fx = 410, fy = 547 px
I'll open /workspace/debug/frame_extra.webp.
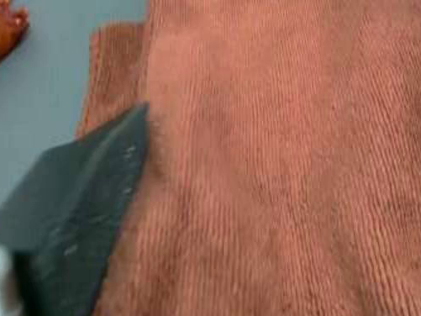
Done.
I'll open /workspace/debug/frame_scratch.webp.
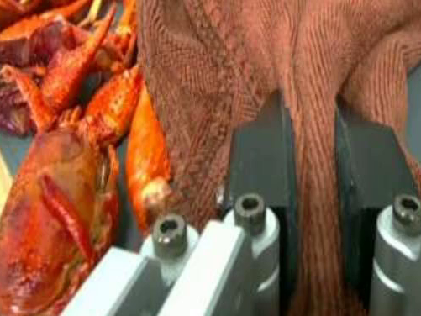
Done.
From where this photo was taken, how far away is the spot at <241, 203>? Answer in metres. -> 0.086
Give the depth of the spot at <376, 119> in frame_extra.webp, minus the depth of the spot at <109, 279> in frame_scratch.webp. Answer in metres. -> 0.049
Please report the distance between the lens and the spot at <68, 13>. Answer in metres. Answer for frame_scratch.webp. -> 0.197
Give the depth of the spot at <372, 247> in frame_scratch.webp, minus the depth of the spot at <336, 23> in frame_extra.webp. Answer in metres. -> -0.074
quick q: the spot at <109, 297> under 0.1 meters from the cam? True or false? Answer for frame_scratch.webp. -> true
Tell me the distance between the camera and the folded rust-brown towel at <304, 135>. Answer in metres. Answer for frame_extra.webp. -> 0.131
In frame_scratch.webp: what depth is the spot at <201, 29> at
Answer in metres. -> 0.145
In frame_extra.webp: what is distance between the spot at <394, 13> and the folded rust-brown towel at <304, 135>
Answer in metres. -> 0.065
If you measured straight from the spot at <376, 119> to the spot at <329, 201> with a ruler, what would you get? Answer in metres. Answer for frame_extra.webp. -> 0.030
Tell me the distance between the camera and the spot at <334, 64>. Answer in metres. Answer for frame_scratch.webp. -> 0.124
